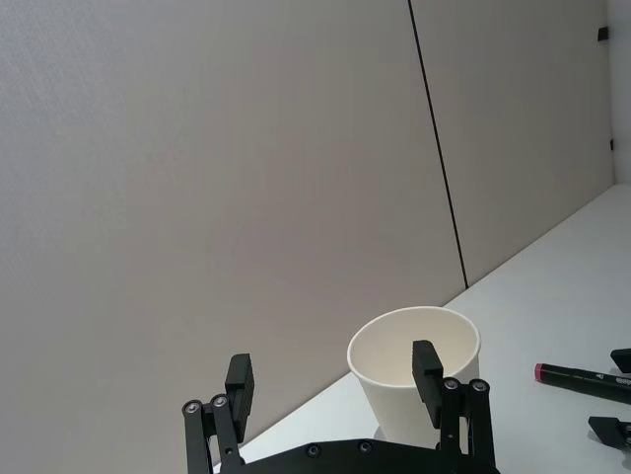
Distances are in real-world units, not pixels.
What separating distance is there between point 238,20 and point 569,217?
1.913 ft

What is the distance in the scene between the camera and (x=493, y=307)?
0.47 metres

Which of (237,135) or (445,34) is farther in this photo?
(445,34)

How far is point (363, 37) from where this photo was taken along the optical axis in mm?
393

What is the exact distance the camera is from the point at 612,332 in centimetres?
37.7

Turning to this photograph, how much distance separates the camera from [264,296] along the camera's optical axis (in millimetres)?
369

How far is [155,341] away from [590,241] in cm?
57.2

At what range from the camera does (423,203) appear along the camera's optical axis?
462mm

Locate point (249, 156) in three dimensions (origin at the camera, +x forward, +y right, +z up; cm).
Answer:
(34.7, -6.0, 6.6)

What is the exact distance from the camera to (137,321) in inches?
12.27

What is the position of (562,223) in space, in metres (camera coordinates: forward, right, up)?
(0.614, 0.391, 0.012)

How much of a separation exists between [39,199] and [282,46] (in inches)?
9.17

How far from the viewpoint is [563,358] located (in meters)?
0.36

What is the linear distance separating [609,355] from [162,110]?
0.44 metres

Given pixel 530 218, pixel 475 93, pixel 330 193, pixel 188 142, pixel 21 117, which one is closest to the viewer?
pixel 21 117

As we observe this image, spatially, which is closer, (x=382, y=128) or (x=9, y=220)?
(x=9, y=220)

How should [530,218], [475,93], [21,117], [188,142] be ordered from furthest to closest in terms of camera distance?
[530,218] > [475,93] > [188,142] > [21,117]

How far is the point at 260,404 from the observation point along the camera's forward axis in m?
0.38

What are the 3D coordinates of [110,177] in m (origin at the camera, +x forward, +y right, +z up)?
(0.292, -0.156, 0.041)

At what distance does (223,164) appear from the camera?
0.34 meters

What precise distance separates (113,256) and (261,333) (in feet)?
0.49

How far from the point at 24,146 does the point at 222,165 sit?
13.9cm
